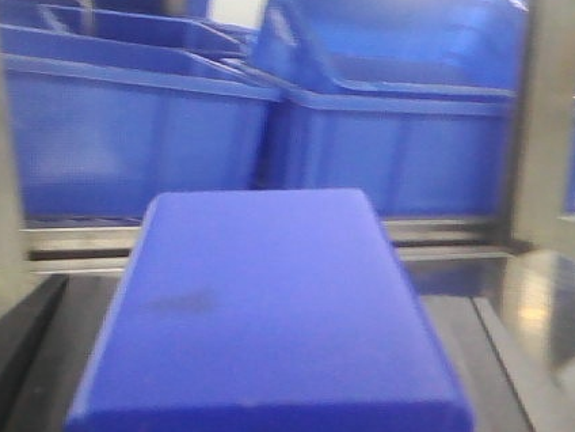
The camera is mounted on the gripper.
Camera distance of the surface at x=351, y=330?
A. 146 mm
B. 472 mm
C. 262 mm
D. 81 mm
D. 81 mm

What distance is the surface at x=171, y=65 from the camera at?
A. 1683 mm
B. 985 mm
B. 985 mm

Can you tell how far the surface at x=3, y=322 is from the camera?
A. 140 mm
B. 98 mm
B. 98 mm

